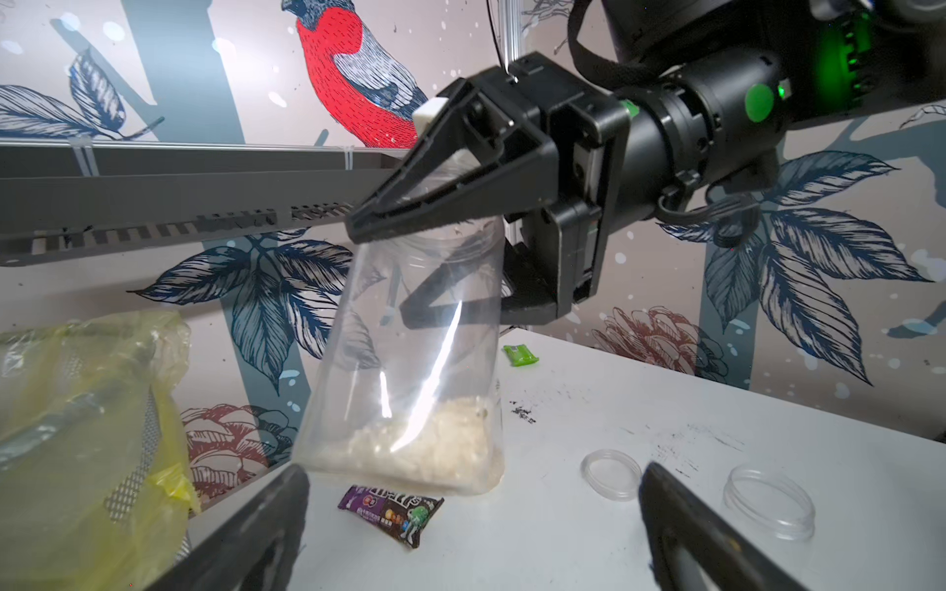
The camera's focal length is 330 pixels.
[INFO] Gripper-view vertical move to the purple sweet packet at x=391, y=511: Down.
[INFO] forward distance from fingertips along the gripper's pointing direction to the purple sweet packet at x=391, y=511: 17.4 centimeters.
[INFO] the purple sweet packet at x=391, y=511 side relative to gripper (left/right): Left.
